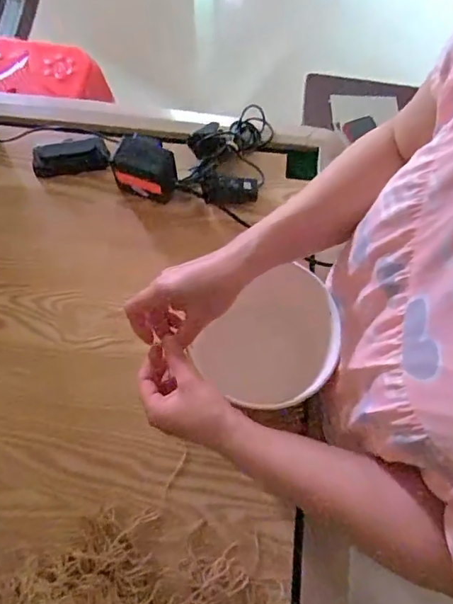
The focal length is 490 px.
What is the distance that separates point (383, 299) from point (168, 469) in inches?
13.14

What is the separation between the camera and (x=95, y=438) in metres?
0.585

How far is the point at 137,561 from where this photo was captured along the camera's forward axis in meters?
0.516

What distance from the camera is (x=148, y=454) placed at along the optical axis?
1.894 ft

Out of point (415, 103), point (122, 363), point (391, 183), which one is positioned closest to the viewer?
point (391, 183)

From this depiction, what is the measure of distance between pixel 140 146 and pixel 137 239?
12.4 centimetres

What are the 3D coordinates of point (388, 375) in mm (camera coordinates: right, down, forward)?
(114, 52, 345)

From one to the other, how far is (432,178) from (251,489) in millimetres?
399

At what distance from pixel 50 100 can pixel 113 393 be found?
46.5 centimetres

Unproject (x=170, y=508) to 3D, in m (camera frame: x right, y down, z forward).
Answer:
(-0.063, 0.235, 0.550)

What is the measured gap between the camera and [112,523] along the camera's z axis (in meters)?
0.533

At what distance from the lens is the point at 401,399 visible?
327mm

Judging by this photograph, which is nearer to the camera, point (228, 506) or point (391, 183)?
point (391, 183)

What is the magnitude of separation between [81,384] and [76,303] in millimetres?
109

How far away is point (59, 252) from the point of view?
66.5cm

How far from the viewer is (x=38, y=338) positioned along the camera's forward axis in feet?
2.043

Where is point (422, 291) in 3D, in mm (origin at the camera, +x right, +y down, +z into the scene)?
(131, -7, 330)

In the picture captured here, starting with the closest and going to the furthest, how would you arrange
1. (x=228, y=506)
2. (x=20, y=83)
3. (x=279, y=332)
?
(x=228, y=506), (x=279, y=332), (x=20, y=83)

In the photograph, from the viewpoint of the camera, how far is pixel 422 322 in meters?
0.326

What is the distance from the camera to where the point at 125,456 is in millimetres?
576

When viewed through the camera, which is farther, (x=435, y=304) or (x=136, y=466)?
(x=136, y=466)

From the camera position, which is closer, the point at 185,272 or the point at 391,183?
the point at 391,183

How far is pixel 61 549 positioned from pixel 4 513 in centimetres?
8.2
